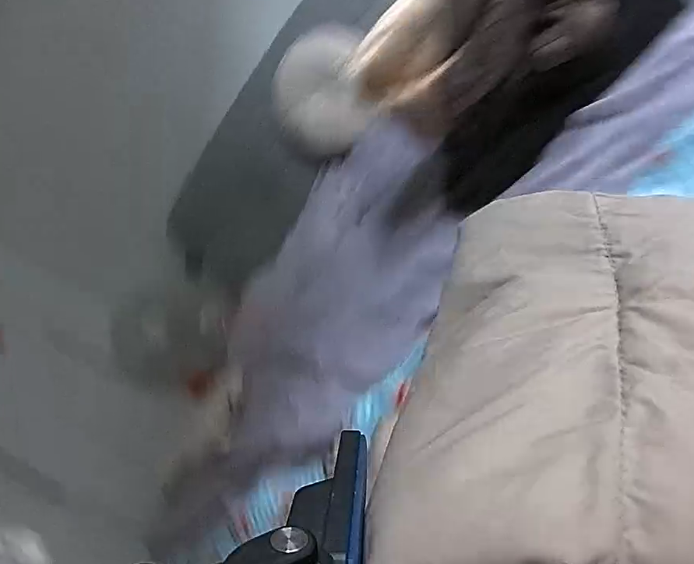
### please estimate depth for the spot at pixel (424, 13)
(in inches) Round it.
19 inches

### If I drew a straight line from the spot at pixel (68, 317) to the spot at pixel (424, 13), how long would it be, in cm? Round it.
252 centimetres

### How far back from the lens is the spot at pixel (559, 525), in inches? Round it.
2 inches

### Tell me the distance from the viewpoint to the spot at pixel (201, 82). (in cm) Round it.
159 centimetres

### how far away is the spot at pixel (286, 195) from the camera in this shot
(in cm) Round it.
168 centimetres

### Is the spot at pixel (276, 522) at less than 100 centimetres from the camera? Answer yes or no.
Yes

